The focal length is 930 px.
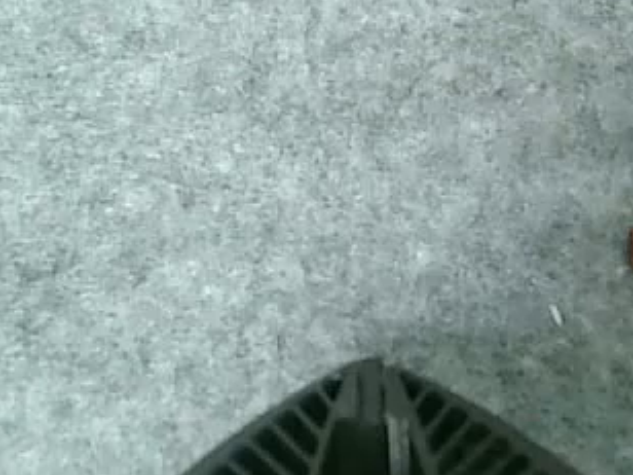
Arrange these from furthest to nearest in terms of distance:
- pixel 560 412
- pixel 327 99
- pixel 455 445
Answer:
pixel 327 99
pixel 560 412
pixel 455 445

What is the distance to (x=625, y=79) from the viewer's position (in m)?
0.179

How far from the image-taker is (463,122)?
17.8cm

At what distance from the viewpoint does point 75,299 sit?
171 millimetres

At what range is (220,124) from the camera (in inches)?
7.11

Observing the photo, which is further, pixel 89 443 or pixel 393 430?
pixel 89 443

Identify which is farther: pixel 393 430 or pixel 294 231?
pixel 294 231

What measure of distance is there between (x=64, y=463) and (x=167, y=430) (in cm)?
1.7

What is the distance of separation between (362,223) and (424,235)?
0.012 m

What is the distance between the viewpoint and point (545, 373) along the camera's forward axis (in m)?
0.161

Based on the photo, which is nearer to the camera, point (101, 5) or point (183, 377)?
point (183, 377)

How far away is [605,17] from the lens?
0.184 meters

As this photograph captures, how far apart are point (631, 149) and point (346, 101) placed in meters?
0.056

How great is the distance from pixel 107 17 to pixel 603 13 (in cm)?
9.9

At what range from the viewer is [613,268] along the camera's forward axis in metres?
0.167

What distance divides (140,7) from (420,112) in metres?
0.059

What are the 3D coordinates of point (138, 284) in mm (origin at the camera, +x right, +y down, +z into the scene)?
(-31, 8, 171)

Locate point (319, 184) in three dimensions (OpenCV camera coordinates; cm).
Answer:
(0.1, -1.0, 17.6)

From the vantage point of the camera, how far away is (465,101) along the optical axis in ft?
0.589

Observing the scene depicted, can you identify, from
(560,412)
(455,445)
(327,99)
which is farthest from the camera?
(327,99)

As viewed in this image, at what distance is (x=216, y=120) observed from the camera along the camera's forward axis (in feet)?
0.594

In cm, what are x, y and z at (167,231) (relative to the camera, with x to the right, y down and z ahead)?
(-2.7, -0.1, 17.4)
